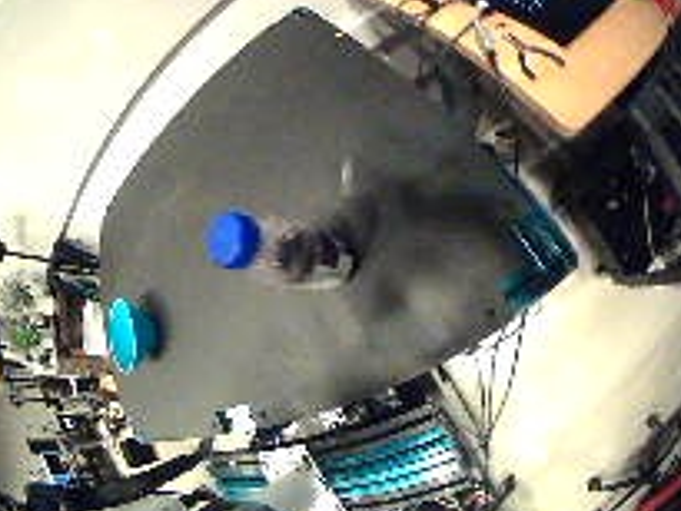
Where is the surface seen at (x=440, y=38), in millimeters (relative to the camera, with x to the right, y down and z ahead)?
(198, -398, 351)

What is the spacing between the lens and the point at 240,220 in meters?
0.169

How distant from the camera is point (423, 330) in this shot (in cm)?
29.3

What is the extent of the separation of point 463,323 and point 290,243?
0.212 meters

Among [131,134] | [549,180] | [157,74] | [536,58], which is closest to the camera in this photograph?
[536,58]

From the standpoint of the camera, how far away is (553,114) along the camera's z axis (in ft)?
0.811

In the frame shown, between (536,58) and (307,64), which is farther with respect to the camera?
(307,64)

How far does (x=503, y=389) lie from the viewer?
0.888 metres

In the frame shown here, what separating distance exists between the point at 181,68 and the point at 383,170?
73.3 centimetres

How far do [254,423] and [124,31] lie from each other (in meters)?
0.964

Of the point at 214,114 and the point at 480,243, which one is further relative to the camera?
the point at 214,114

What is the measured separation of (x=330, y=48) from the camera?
1.360 ft

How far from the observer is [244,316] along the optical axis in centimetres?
40.9

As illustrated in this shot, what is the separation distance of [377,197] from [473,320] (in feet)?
0.635

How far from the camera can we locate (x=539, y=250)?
26.3 cm

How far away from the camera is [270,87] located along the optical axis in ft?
1.545

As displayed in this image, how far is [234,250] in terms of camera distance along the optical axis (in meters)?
0.166

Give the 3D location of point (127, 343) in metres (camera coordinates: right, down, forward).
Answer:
(-0.539, 0.255, 0.524)

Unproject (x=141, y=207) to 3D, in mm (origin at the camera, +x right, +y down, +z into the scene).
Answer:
(-632, -127, 658)

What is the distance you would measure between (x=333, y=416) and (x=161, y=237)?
58.1 cm

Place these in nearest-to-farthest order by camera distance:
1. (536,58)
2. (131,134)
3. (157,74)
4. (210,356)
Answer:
(536,58), (210,356), (157,74), (131,134)

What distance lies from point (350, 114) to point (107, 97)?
782mm

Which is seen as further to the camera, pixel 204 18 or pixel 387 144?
pixel 204 18
